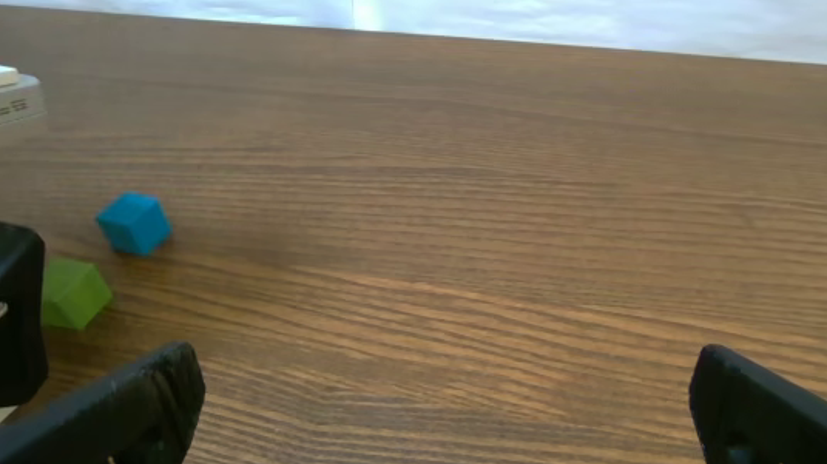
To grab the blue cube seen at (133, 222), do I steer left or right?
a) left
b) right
a) left
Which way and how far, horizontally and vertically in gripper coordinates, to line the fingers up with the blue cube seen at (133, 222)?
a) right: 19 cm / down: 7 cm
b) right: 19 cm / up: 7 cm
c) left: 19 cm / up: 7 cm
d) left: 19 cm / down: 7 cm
d) left: 19 cm / down: 7 cm
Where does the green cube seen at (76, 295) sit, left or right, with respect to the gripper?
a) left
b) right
a) left
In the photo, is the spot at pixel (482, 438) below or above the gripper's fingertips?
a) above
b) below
b) below
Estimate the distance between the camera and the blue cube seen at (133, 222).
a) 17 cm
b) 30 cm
b) 30 cm
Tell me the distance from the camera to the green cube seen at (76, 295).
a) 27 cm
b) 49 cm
a) 27 cm
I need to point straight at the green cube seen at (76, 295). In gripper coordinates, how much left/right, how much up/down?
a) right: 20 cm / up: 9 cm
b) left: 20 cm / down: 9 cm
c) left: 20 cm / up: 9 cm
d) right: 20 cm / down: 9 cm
b) left: 20 cm / down: 9 cm
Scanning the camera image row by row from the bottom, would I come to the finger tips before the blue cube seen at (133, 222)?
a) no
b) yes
b) yes
